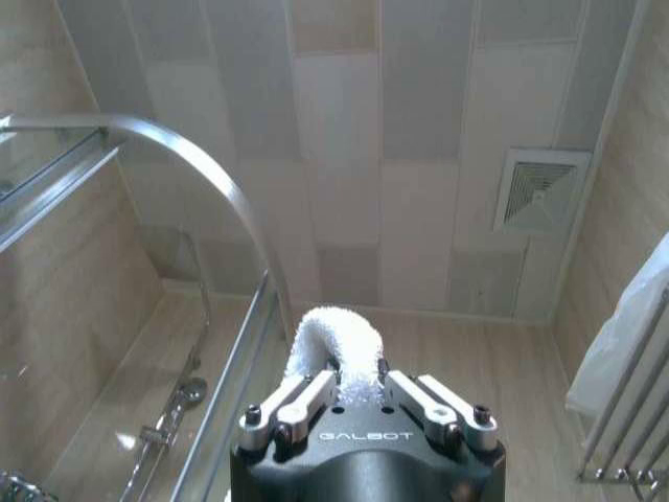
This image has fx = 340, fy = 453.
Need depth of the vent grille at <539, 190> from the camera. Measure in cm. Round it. Roughly 130 centimetres from the viewpoint.
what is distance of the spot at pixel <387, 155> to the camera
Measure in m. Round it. It's 1.35 metres away.
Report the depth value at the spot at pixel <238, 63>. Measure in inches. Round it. About 51 inches from the camera.
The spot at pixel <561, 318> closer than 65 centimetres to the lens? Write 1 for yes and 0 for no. 0
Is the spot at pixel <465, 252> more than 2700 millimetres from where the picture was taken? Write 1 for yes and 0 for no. 0
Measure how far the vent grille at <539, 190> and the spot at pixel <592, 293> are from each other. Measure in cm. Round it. About 33 centimetres.
